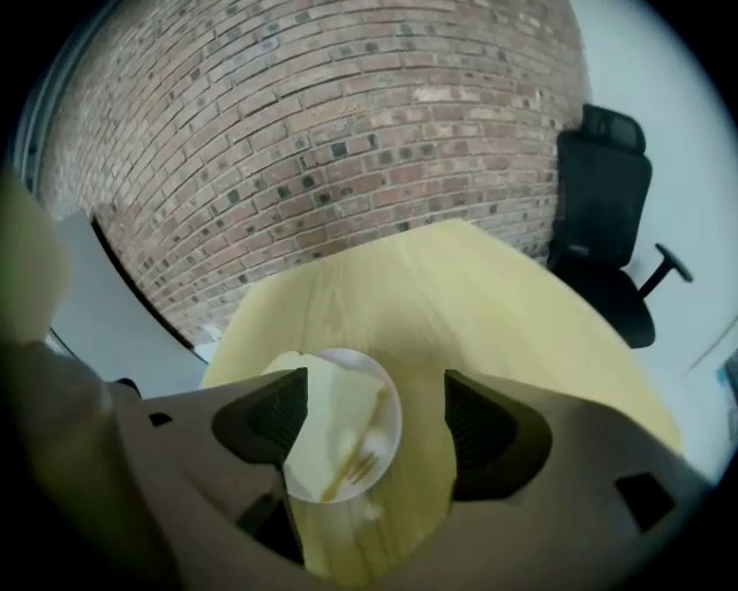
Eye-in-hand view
### How distant is the surface at (x=487, y=234) from the light wooden counter @ (x=461, y=312)? Tell me briefly.
The Euclidean distance from the light wooden counter @ (x=461, y=312) to the surface at (x=487, y=234) measures 23.9 centimetres.

### Tell me how far into the scene the surface at (x=238, y=201) sits, measured from the camera. Tell me briefly.
The camera is separated from the surface at (x=238, y=201) by 47.8 centimetres.

### Estimate the camera's range to the surface at (x=459, y=257). Tell me briefly.
The surface at (x=459, y=257) is at a depth of 29.9 centimetres.

